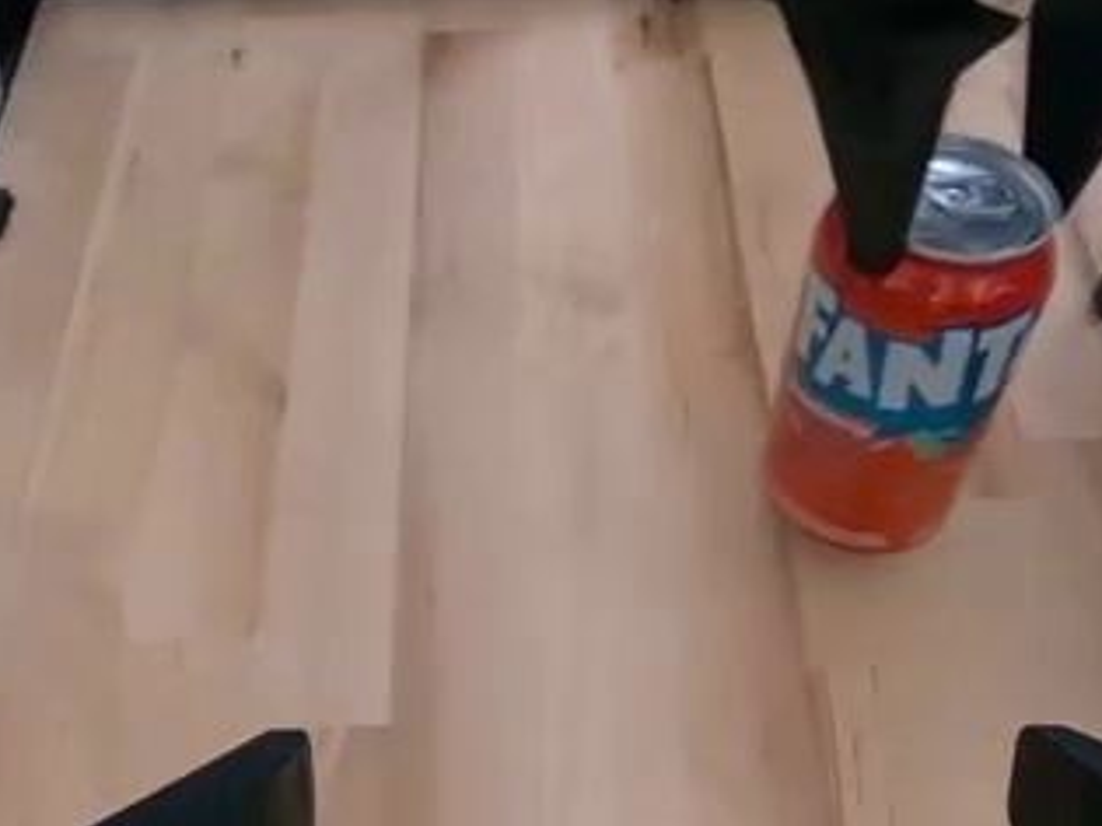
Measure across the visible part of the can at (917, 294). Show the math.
Real span ≈ 12.8 cm
Opposite edges: (809, 529), (987, 144)
Span in the image = sqrt((987 - 809)^2 + (529 - 144)^2) = 424 px
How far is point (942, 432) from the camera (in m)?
0.331
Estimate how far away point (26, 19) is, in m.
0.568
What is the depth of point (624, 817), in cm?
35.1
